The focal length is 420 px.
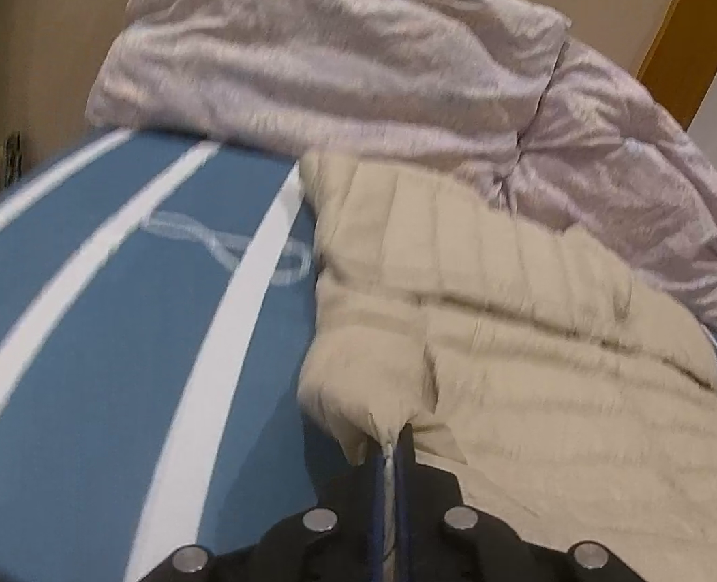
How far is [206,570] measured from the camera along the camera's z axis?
5.9cm

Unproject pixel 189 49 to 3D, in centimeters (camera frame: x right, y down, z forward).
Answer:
(-23.0, -33.0, 46.6)

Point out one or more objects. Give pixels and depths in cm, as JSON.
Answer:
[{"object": "beige quilted puffer jacket", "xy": [561, 367], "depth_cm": 30.5}, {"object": "crumpled lilac duvet", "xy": [357, 60], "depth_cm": 50.6}]

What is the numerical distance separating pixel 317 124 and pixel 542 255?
0.330 metres

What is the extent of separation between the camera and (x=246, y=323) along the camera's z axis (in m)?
0.283

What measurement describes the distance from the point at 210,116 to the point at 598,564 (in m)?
0.578

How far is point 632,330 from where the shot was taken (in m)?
0.408

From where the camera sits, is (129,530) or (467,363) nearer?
(129,530)

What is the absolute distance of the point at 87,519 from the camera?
0.146 m

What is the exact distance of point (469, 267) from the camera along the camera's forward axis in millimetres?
346

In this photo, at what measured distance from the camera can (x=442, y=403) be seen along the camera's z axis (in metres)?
0.242

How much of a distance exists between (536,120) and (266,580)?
0.687 metres

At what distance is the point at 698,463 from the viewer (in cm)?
26.2

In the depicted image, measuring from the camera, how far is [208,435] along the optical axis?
0.673 ft

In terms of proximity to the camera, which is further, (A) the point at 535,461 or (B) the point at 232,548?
(A) the point at 535,461

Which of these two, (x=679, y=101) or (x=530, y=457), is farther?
(x=679, y=101)

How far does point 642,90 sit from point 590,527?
25.86 inches

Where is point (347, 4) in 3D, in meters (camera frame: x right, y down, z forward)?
(-0.022, -0.387, 0.468)
